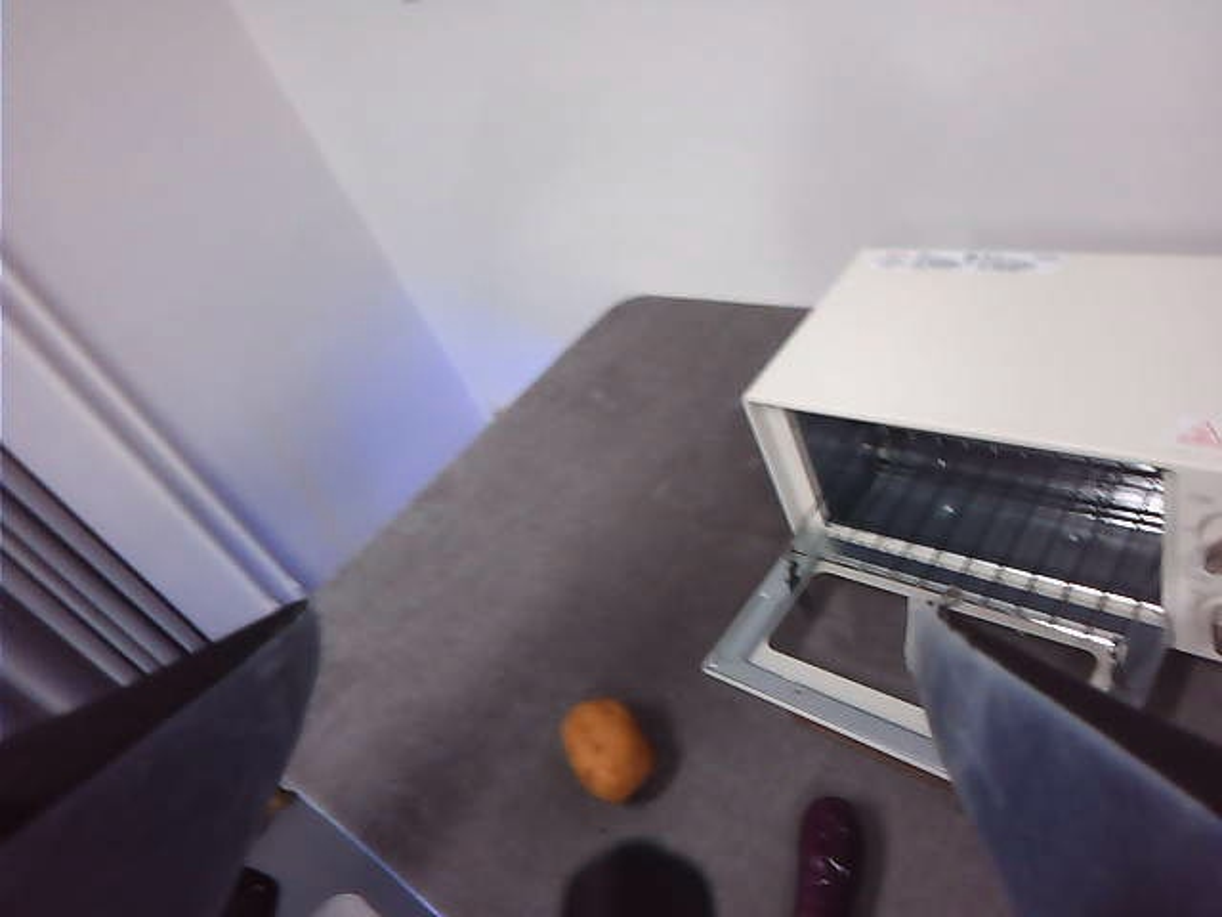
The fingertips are 51 cm off the work surface.
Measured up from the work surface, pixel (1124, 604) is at 6 cm.
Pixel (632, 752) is 4 cm above the work surface.
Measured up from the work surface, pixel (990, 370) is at 20 cm.
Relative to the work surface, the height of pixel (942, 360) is 20 cm.
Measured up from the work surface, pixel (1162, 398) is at 21 cm.
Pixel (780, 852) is 0 cm above the work surface.
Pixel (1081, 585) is 6 cm above the work surface.
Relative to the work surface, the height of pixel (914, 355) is 20 cm.
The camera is 61 cm above the work surface.
